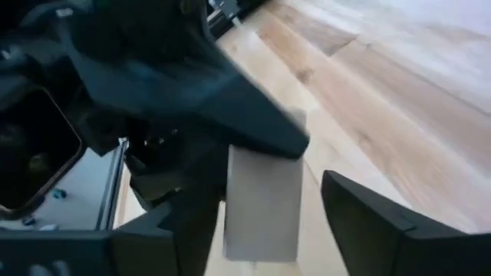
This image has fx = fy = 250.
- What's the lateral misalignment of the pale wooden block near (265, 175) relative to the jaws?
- Left by 0.005 m.
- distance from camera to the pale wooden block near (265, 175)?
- 0.091 m.
